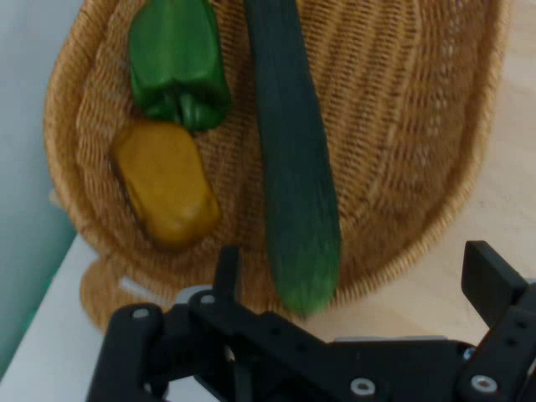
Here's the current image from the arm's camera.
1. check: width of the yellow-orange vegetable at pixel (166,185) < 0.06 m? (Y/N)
Y
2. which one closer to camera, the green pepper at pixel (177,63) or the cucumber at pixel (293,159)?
The cucumber, by the look of it.
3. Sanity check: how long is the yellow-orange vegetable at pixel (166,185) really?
Around 8.7 cm long.
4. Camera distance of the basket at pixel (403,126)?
Roughly 35.8 cm.
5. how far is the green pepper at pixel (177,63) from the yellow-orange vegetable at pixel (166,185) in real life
Around 7.9 cm.
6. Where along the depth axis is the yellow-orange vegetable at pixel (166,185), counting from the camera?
Around 30.6 cm.
